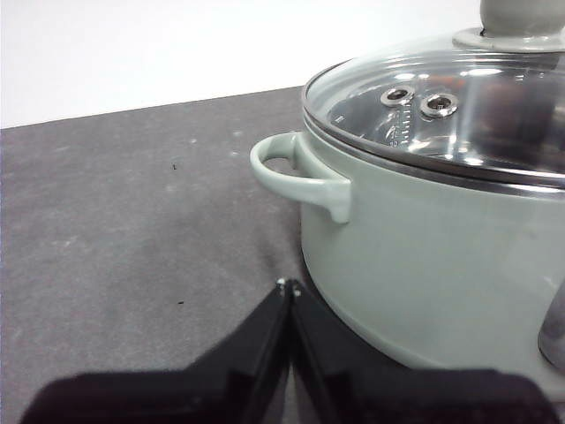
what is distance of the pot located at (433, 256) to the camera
about 18.0 centimeters

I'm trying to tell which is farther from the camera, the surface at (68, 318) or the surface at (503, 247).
the surface at (68, 318)

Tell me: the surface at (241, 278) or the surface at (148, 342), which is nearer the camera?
the surface at (148, 342)

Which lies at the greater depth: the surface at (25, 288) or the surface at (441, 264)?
the surface at (25, 288)

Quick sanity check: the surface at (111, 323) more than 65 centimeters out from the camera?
no

